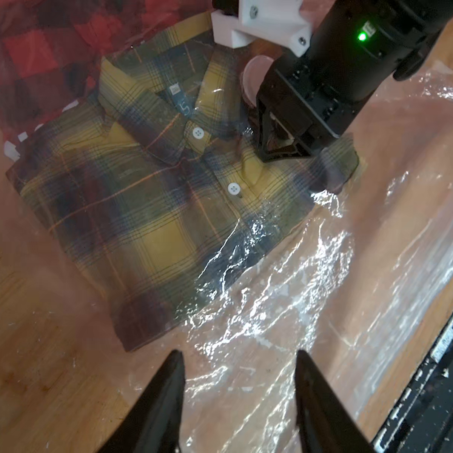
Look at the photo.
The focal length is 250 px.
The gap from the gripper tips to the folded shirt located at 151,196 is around 18.5 cm.
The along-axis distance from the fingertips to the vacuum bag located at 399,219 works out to 18.8 cm.
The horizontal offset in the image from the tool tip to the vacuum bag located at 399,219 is 18.1 cm to the right.
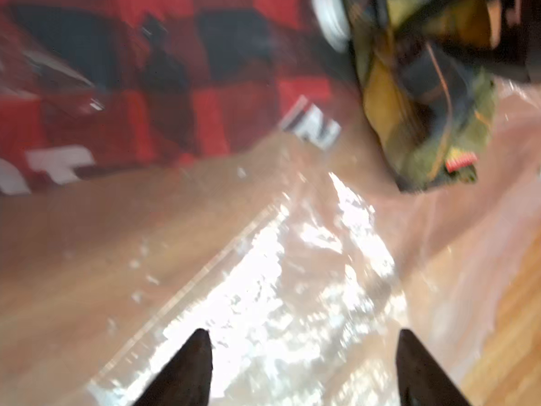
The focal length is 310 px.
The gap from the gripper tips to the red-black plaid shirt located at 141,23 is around 14.7 cm.
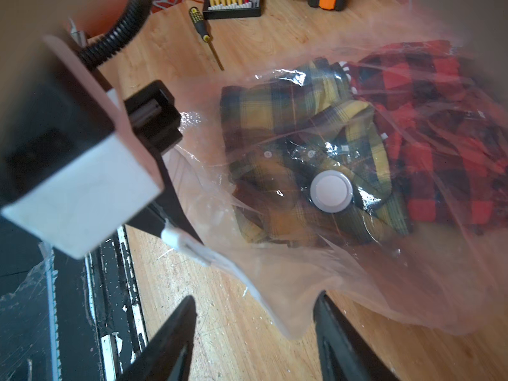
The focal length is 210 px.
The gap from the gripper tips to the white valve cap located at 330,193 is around 25.4 cm.
